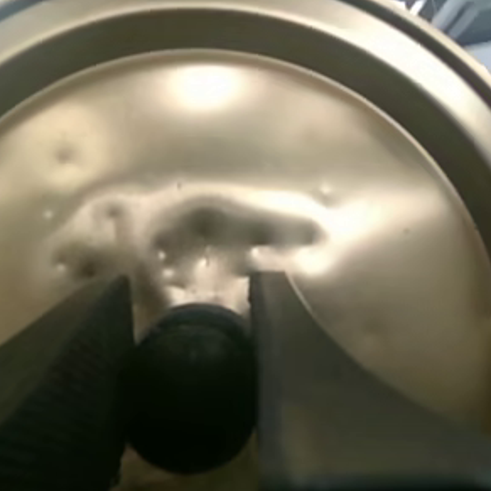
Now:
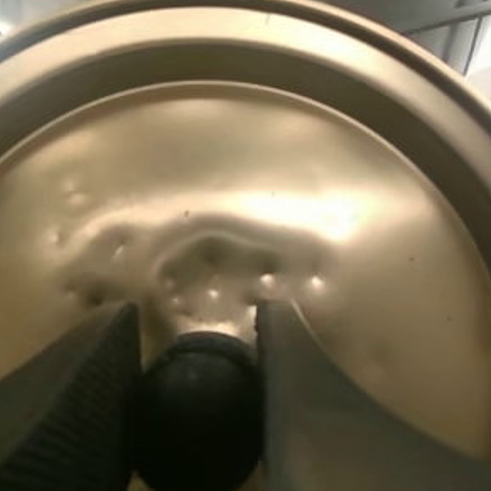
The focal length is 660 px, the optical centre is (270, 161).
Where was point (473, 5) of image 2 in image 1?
out of view
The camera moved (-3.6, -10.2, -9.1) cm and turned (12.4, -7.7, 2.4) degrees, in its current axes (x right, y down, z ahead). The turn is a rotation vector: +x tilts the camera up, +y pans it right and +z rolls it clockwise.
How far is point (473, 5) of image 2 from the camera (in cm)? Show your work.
Same point in image 1: out of view, so can't triangulate
Depth by eye ≈ 233.5 cm
